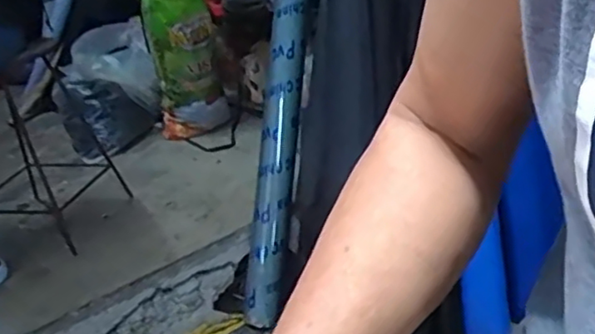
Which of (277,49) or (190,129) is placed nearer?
(277,49)

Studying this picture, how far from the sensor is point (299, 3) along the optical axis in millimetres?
1954

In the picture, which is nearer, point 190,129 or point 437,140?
point 437,140

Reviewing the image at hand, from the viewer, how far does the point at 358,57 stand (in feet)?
5.787

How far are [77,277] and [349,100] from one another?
37.10 inches

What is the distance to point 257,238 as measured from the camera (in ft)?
6.264

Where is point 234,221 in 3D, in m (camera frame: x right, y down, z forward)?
(-0.196, 0.170, 1.965)

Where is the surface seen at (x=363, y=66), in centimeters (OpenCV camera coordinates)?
(18.9, -28.7, 176.9)

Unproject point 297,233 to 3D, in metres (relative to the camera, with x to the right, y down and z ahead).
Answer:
(0.002, 0.207, 1.936)

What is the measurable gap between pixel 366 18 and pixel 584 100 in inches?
62.08

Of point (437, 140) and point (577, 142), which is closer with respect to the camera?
point (577, 142)

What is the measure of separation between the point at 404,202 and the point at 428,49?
85 millimetres

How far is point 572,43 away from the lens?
20.4 centimetres

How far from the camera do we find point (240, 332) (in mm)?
1888

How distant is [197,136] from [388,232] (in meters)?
2.591

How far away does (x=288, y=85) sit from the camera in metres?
1.922

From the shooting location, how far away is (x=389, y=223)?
0.340 meters

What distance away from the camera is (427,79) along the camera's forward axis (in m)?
0.337

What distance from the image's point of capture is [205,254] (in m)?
1.891

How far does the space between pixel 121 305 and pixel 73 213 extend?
552 mm

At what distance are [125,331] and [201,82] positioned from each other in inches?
49.74

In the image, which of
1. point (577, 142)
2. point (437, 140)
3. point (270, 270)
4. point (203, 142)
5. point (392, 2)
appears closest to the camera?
point (577, 142)

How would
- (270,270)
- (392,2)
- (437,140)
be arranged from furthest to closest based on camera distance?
(270,270)
(392,2)
(437,140)
